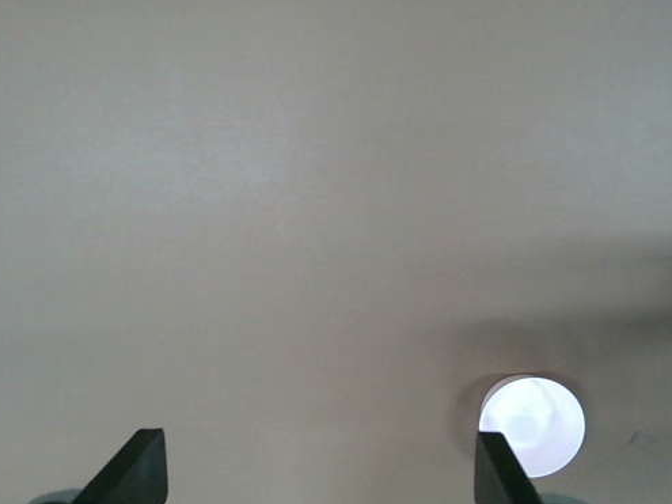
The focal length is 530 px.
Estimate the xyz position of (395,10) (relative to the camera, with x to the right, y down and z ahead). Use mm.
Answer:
(67, -268, 587)

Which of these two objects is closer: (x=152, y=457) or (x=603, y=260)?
(x=152, y=457)

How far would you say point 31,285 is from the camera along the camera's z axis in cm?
64.3

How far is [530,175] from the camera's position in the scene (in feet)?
1.945

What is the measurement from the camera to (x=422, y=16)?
0.585 meters

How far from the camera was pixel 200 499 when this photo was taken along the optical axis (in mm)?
654

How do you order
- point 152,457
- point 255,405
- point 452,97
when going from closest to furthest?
point 152,457
point 452,97
point 255,405

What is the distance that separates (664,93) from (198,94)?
0.524m

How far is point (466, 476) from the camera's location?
629mm

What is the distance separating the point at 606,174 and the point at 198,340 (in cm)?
51.2

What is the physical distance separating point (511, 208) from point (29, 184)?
0.565 m

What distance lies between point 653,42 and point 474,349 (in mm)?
397

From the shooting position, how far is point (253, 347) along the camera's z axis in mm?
633

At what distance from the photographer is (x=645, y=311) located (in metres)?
0.597

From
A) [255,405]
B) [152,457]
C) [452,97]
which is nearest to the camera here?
[152,457]

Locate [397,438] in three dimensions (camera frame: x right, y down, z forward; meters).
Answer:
(0.074, 0.226, 0.631)

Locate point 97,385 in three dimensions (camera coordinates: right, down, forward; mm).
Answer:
(-293, 164, 649)

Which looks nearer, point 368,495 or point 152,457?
point 152,457

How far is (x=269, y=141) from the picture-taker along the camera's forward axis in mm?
609

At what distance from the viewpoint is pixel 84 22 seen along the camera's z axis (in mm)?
610

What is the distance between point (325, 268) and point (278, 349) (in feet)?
0.372

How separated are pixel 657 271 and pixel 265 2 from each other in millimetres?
542
